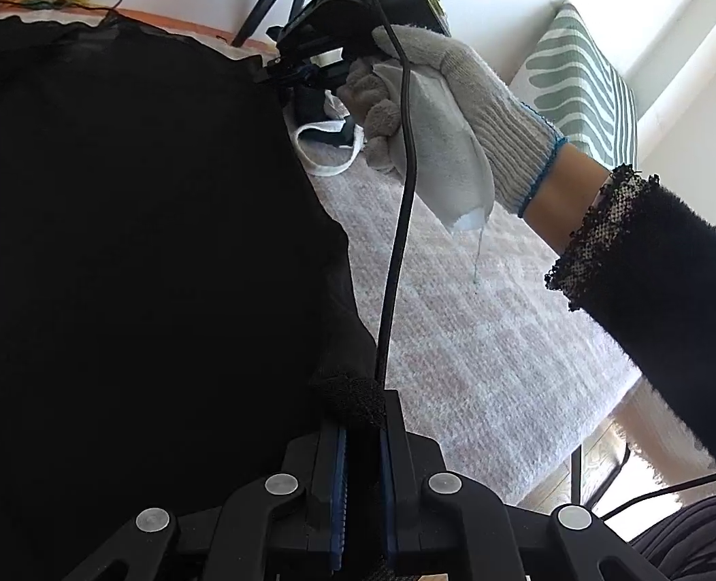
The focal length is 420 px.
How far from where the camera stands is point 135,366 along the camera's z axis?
0.442 feet

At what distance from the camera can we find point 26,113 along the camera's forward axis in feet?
0.60

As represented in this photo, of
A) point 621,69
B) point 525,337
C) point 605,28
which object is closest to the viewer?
point 525,337

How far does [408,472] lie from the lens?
79mm

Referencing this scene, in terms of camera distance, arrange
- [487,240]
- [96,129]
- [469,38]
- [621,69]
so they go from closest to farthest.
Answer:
[96,129] < [487,240] < [469,38] < [621,69]

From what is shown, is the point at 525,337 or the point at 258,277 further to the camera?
the point at 525,337

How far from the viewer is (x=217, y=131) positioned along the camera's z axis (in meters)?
0.26

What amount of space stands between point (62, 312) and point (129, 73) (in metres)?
0.24

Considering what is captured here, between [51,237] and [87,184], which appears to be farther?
[87,184]

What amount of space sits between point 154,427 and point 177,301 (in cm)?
5.7

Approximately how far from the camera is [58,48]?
0.801 ft

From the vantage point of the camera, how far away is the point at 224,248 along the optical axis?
0.633ft

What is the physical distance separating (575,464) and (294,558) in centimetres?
85.9

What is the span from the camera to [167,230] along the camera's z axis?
18.6cm

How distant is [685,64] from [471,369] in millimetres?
1369

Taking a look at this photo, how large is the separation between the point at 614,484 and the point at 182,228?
1206 mm

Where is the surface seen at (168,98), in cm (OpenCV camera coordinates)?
(-14.3, -14.5, 26.9)

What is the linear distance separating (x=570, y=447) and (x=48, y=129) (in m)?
0.41

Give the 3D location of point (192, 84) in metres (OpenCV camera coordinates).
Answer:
(-0.140, -0.175, 0.303)

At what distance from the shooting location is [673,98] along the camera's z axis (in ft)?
3.29

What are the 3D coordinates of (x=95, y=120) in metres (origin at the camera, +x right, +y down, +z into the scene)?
(-0.167, -0.109, 0.213)

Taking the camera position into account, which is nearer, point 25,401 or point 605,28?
point 25,401

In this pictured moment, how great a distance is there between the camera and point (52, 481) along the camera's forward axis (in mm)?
94
